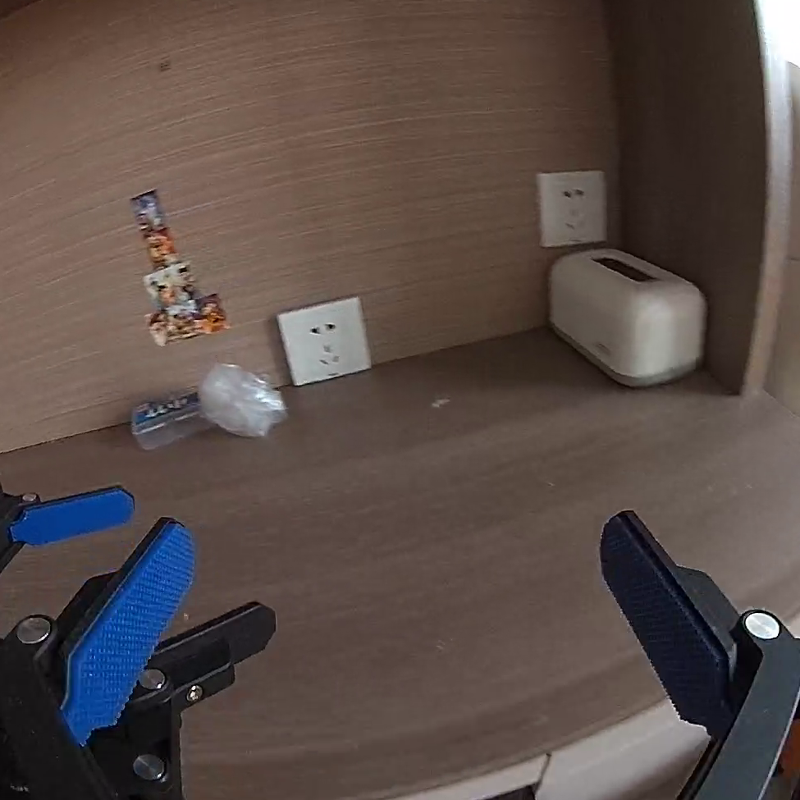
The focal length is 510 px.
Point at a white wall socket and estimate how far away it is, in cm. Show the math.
Location: (326, 343)
Endpoints: (285, 350), (364, 332)
Apparent size = √((364 - 285)² + (350 - 332)²) = 81 px
Actual size ≈ 8.6 cm
Depth = focal length · actual size / apparent size = 510 · 8.6 / 81 = 54.1 cm
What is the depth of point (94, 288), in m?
0.454
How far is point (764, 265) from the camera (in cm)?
34.0
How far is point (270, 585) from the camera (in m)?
0.308
